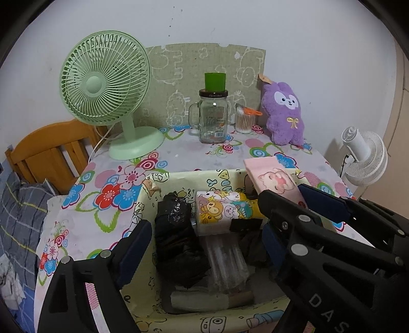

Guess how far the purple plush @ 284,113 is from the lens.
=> It's 38.5 centimetres away.
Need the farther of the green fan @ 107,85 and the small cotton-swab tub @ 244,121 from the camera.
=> Looks like the small cotton-swab tub.
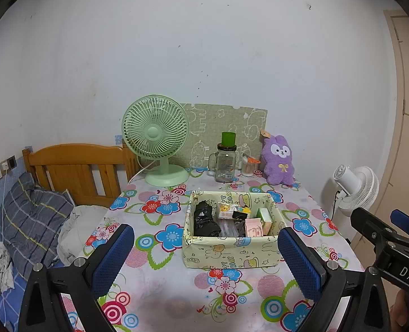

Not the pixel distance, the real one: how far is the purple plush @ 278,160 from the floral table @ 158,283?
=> Looks like 59.4 centimetres.
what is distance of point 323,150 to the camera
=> Estimated at 74.8 centimetres.
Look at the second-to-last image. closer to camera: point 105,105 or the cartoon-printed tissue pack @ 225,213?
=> It looks like the cartoon-printed tissue pack @ 225,213 is nearer.
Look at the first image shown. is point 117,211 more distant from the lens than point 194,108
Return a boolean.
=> False
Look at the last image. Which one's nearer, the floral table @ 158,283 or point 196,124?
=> The floral table @ 158,283 is closer.
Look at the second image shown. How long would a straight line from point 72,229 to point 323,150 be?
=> My estimate is 118.0 centimetres.
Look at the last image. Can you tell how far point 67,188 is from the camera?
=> Estimated at 78.8 centimetres.
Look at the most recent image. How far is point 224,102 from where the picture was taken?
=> About 68.0 centimetres from the camera.
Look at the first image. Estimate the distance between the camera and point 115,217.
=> 23.6 centimetres.
